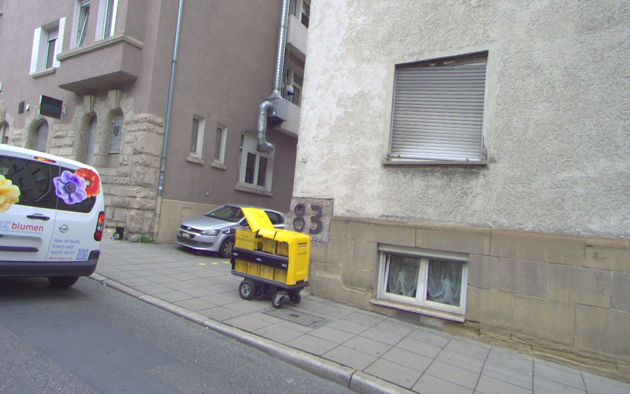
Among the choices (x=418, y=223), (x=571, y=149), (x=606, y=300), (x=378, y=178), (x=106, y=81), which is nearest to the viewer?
(x=606, y=300)

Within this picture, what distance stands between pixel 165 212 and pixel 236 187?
10.1ft

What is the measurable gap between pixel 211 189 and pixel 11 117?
9713 millimetres

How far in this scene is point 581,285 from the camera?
471cm

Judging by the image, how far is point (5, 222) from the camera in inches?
165

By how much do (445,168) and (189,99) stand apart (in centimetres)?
827

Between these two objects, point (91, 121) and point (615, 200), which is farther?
point (91, 121)

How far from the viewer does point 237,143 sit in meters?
13.0

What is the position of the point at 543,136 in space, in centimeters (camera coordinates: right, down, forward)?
(319, -82, 518)

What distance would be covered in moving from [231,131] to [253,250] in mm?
7500

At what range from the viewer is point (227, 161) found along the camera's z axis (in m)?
12.6

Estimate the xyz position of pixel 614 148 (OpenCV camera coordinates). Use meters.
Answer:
(3.84, -0.60, 4.75)

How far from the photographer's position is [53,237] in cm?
460

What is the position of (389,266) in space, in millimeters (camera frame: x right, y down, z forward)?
(1281, 1163, 6343)

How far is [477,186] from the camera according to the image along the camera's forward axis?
18.2 ft

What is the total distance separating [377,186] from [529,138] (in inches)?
92.3

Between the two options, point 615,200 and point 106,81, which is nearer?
point 615,200

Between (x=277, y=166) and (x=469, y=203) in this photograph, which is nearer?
(x=469, y=203)

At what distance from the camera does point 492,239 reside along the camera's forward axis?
5.29 metres

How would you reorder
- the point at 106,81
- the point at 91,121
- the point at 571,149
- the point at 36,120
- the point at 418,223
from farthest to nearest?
the point at 36,120, the point at 91,121, the point at 106,81, the point at 418,223, the point at 571,149

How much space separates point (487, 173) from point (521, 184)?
18.4 inches

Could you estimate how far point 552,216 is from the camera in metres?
5.03

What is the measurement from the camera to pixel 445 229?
5687 mm
